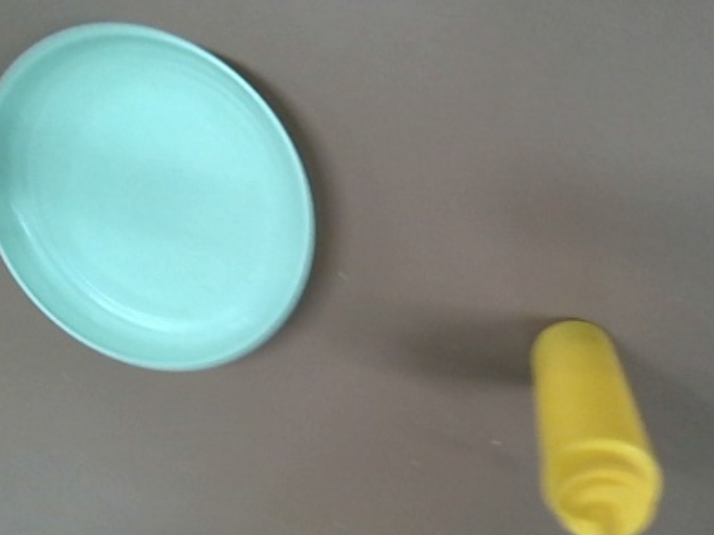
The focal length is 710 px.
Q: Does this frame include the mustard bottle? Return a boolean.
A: True
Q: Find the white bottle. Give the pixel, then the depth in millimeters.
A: Not visible
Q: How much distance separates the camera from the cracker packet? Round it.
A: Not visible
